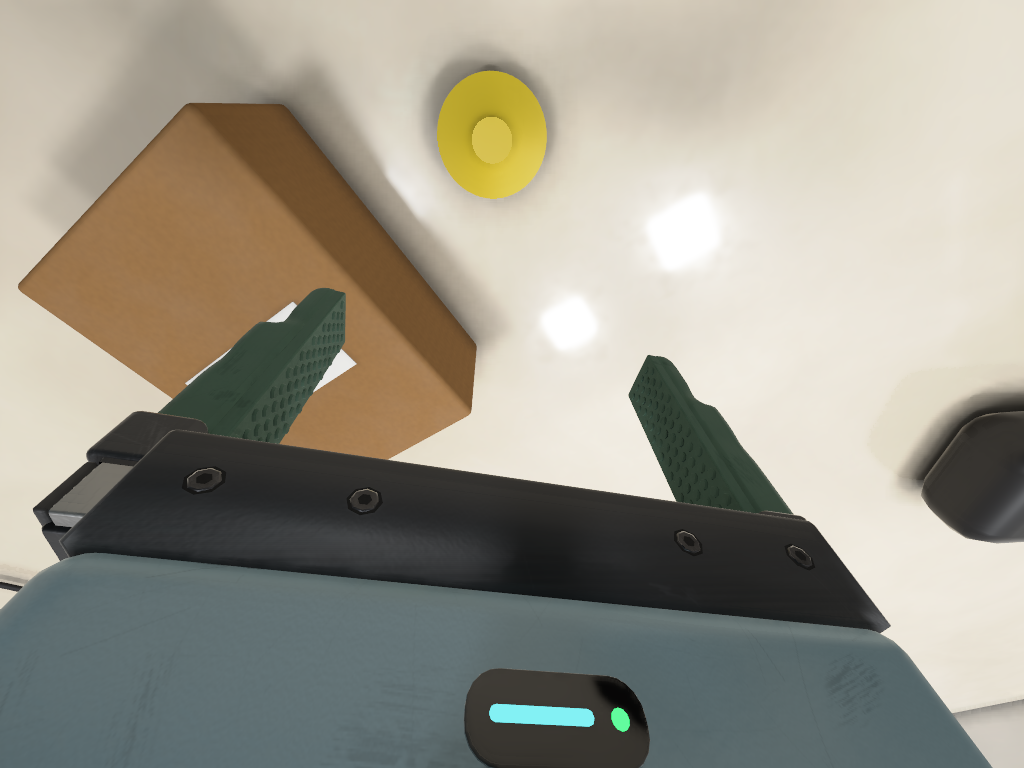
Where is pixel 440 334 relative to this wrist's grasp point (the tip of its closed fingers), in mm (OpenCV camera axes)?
(-69, -38, 268)

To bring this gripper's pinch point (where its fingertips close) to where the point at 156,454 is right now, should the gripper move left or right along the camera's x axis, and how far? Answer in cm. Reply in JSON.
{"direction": "left", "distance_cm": 4.4}

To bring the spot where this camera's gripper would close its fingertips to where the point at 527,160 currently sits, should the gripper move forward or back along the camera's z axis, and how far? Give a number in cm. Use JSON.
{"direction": "forward", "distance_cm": 21.2}

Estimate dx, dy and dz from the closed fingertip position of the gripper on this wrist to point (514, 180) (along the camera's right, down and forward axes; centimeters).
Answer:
(0.7, -17.3, 22.1)

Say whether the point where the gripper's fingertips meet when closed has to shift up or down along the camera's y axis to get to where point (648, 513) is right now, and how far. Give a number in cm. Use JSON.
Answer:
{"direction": "down", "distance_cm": 3.5}

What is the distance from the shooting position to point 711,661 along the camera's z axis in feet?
0.16

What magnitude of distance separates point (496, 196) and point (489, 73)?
3.63 inches

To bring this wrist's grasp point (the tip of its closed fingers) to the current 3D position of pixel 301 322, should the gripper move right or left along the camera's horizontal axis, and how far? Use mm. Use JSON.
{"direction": "left", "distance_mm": 55}

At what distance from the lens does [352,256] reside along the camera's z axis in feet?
1.10

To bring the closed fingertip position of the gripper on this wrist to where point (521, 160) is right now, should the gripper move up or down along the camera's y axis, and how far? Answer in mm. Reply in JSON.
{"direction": "up", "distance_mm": 185}

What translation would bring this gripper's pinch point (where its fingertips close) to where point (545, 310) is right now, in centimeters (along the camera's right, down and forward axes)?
(4.5, -7.4, 33.5)

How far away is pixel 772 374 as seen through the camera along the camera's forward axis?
550 mm

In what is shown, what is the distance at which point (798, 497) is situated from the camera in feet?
2.28

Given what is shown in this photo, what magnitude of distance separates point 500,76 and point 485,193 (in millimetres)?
89

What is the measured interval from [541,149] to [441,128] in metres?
0.09

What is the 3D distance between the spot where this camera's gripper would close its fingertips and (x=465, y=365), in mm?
291

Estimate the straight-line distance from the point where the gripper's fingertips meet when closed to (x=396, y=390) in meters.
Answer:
0.25

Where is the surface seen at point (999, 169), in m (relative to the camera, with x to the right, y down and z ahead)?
(0.497, -0.219, 0.415)

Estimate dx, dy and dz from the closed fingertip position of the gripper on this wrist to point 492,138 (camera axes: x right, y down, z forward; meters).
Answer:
(-0.012, -0.193, 0.191)

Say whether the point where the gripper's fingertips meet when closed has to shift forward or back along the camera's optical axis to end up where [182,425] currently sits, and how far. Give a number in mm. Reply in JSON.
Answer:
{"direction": "back", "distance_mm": 80}
